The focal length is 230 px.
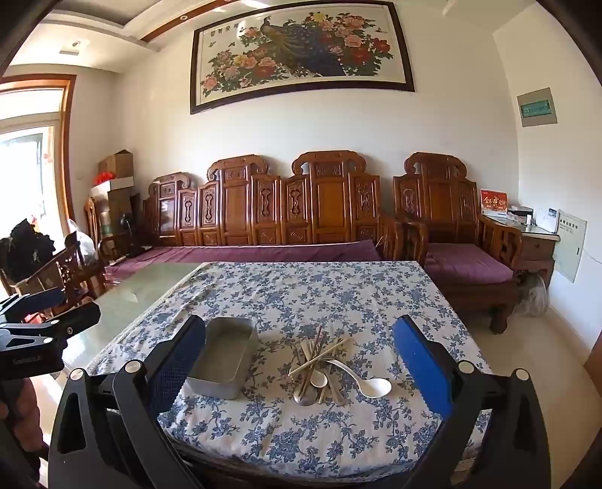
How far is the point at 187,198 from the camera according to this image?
1782 mm

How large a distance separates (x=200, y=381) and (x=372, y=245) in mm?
1306

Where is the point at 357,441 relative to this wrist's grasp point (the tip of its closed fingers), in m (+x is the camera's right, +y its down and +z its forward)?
(0.092, 0.263, 0.143)

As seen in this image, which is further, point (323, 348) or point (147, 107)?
point (147, 107)

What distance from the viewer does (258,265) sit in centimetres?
101.0

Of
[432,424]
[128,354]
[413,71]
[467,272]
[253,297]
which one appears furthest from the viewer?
[413,71]

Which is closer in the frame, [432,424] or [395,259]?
[432,424]

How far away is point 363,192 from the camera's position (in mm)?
1531

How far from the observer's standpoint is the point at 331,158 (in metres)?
1.527

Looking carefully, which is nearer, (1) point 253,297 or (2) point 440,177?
(1) point 253,297

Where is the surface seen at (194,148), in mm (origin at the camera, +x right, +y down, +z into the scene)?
(-899, -908, 1696)

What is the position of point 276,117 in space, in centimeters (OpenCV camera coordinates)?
(-17.5, -102.4, 152.8)

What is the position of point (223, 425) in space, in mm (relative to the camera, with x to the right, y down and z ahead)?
(-134, 301, 309)

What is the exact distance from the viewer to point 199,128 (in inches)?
64.27

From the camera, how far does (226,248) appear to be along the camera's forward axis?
1667mm

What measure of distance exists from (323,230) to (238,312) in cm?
106.0

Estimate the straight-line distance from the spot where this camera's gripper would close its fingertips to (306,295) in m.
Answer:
0.620

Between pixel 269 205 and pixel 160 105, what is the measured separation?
1.553m

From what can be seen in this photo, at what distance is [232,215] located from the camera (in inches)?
67.70

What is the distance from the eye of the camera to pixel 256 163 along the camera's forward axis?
1.630 meters

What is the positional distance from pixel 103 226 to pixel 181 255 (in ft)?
3.232

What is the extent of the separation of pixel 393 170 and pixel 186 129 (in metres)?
1.751

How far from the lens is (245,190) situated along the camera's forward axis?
1678 mm

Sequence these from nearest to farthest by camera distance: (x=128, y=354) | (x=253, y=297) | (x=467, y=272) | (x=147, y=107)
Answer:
(x=128, y=354), (x=253, y=297), (x=467, y=272), (x=147, y=107)

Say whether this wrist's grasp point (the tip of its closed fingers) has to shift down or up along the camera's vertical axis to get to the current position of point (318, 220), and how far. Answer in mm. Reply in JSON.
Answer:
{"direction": "up", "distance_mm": 267}

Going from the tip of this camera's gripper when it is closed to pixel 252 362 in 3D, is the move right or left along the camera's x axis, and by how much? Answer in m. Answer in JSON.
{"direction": "left", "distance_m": 0.105}

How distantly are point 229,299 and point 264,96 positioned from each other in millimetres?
1553
